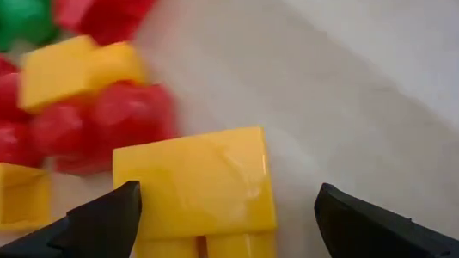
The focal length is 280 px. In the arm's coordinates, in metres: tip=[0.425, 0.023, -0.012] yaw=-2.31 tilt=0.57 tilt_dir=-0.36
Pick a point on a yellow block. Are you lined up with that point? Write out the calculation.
Yellow block: at (196, 193)
Spot straight below the gripper: (231, 192)
Offset right in the picture ≈ -0.011 m
Offset up in the picture ≈ 0.000 m
Picture right, in the arm's axes = (cos(yaw), sin(yaw)) = (cos(-2.31), sin(-2.31)) = (-0.674, -0.739)
Picture up, in the arm's axes = (-sin(yaw), cos(yaw)) = (0.739, -0.674)
Move = offset right * picture right + offset up * picture up = -0.011 * (-0.674, -0.739) + 0.000 * (0.739, -0.674) = (0.007, 0.008) m
New position = tip + move = (0.425, 0.023) + (0.007, 0.008) = (0.432, 0.031) m
Length of the move = sqrt(0.007^2 + 0.008^2) = 0.011 m
Lined up (within 0.02 m)? 0.011 < 0.02, so yes
